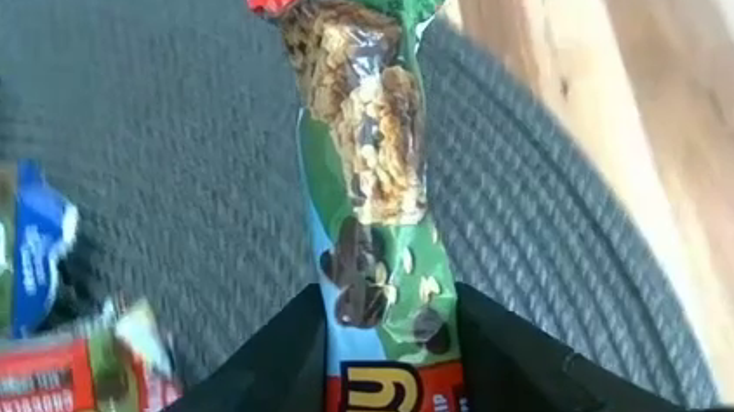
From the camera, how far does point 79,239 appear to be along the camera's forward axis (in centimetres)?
13.3

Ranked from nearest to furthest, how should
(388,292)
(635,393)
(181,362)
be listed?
(635,393)
(388,292)
(181,362)

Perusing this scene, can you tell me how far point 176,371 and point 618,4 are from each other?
162 millimetres

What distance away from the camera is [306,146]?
0.10 metres

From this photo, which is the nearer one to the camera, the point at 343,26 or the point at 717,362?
the point at 343,26

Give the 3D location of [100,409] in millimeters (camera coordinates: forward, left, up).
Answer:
(102, 50, -38)

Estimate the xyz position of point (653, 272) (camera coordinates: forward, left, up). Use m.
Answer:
(0.143, -0.070, -0.016)

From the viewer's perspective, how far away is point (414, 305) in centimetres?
8.9

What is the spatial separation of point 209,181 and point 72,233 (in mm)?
35

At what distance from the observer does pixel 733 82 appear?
0.548 feet

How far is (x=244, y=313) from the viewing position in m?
0.13

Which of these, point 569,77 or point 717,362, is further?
point 569,77

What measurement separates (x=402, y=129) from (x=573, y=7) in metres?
0.11

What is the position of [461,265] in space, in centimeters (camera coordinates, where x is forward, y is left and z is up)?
(13.9, -2.3, -1.4)

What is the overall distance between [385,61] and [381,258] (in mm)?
34

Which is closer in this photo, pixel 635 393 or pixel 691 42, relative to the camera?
pixel 635 393

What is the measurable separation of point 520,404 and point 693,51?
0.14 m

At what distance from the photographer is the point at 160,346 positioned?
0.11 meters

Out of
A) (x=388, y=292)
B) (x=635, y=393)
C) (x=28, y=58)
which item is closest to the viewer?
(x=635, y=393)

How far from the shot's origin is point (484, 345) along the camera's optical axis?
8.1 cm

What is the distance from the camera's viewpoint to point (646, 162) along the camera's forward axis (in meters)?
0.15

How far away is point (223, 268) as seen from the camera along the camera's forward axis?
0.13m

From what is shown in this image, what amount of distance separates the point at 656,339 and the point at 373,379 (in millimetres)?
83
